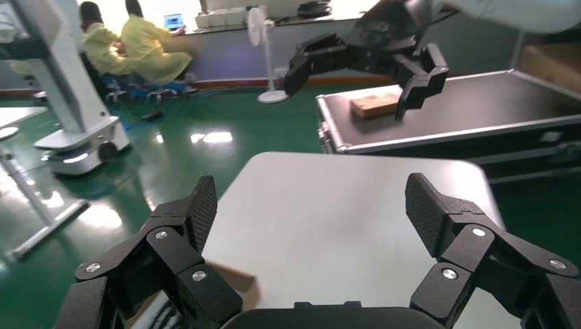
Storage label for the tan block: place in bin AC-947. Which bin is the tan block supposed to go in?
Bin AC-947

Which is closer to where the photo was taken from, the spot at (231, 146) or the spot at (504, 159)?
the spot at (504, 159)

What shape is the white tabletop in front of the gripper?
Rectangular with rounded corners

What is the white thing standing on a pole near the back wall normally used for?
Blowing air to cool people

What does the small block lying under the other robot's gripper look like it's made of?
It looks like it's made of wood or cardboard.

